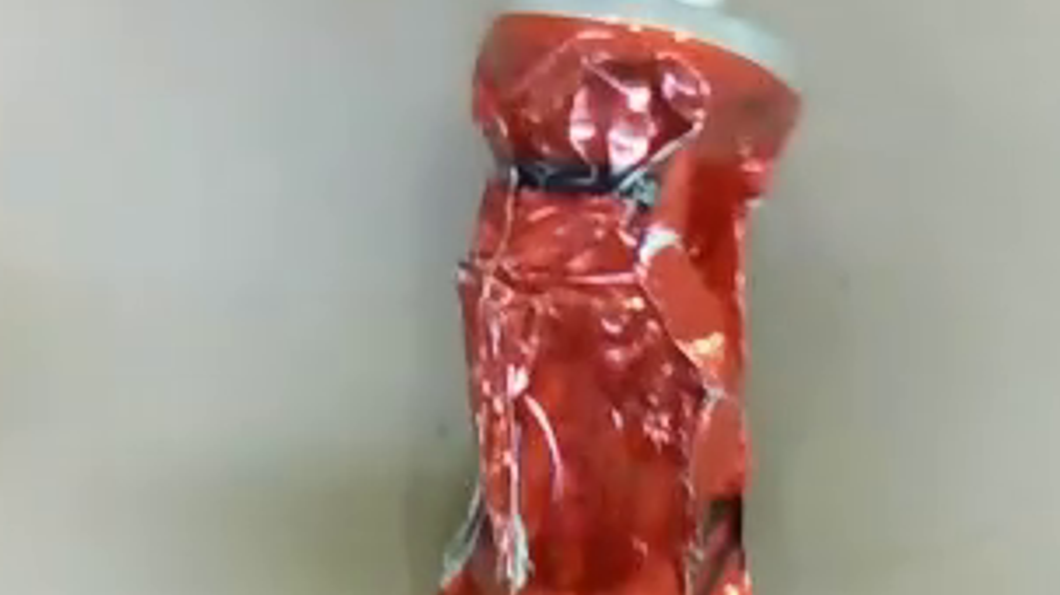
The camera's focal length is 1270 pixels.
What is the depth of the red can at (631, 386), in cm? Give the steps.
Actual span ≈ 4.3 cm
Edge pixels: (470, 373), (742, 395)
Span in pixels = √((742 − 470)² + (395 − 373)²) = 273 px
Distance = focal length × actual span ÷ span in pixels = 1270 × 4.3 ÷ 273 = 20.0 cm
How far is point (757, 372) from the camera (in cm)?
23.4
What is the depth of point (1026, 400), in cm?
23.7
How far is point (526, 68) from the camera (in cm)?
18.2
